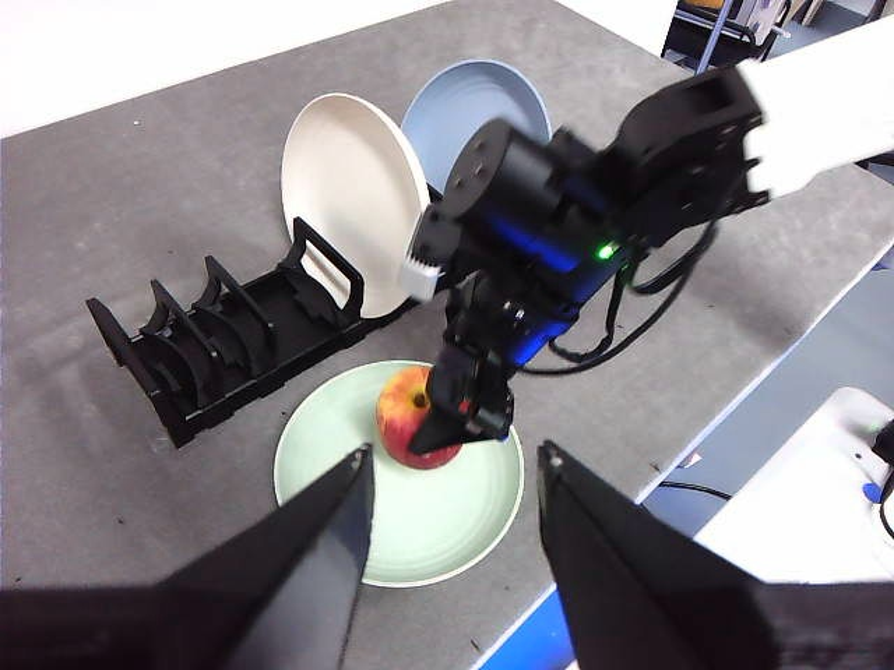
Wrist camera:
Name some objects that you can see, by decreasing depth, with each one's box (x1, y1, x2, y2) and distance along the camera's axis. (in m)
blue plate: [401, 60, 552, 193], 0.683 m
white plate: [281, 94, 429, 318], 0.589 m
black dish rack: [87, 218, 416, 447], 0.577 m
white plate: [696, 387, 894, 583], 0.555 m
light green plate: [274, 360, 524, 588], 0.500 m
red apple: [376, 366, 461, 469], 0.488 m

